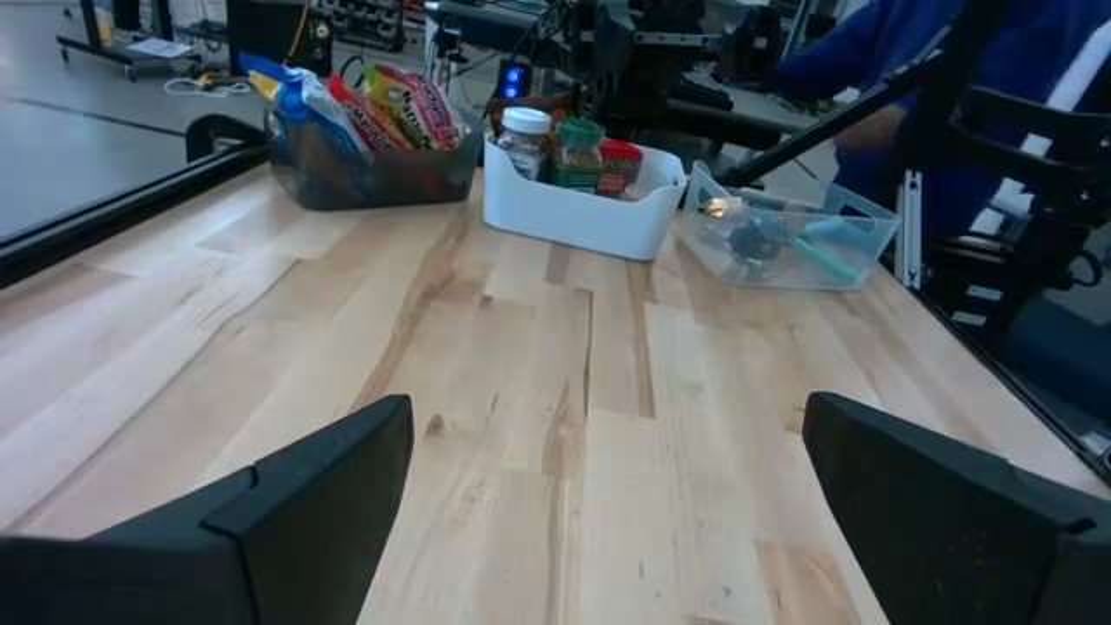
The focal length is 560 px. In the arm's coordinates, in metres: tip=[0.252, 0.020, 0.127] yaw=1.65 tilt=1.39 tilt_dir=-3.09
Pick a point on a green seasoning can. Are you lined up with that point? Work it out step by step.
Green seasoning can: at (578, 148)
Where the gripper would land if lowered straight down: below the picture
Gap right in the picture ~ 0.015 m
Gap up in the picture ~ 0.440 m
Picture right, in the arm's axes = (cos(yaw), sin(yaw)) = (cos(1.65), sin(1.65)) = (-0.079, 0.997)
Picture up, in the arm's axes = (-sin(yaw), cos(yaw)) = (-0.997, -0.079)
Move = gap right * picture right + gap up * picture up = 0.015 * (-0.079, 0.997) + 0.440 * (-0.997, -0.079) = (-0.440, -0.020) m
Goal = tip + move = (0.252, 0.020) + (-0.440, -0.020) = (-0.188, 0.000) m
Length of the move = sqrt((-0.440)**2 + (-0.020)**2) = 0.440 m
Lined up (within 0.02 m)? 0.440 >= 0.02, so no
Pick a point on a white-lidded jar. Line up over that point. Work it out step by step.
White-lidded jar: at (523, 141)
Where the gripper would land if lowered straight down: below the picture
Gap right in the picture ~ -0.037 m
Gap up in the picture ~ 0.443 m
Picture right, in the arm's axes = (cos(yaw), sin(yaw)) = (cos(1.65), sin(1.65)) = (-0.079, 0.997)
Picture up, in the arm's axes = (-sin(yaw), cos(yaw)) = (-0.997, -0.079)
Move = gap right * picture right + gap up * picture up = -0.037 * (-0.079, 0.997) + 0.443 * (-0.997, -0.079) = (-0.439, -0.072) m
Goal = tip + move = (0.252, 0.020) + (-0.439, -0.072) = (-0.187, -0.052) m
Length of the move = sqrt((-0.439)**2 + (-0.072)**2) = 0.445 m
Lined up to begin with (within 0.02 m)? 0.445 >= 0.02, so no
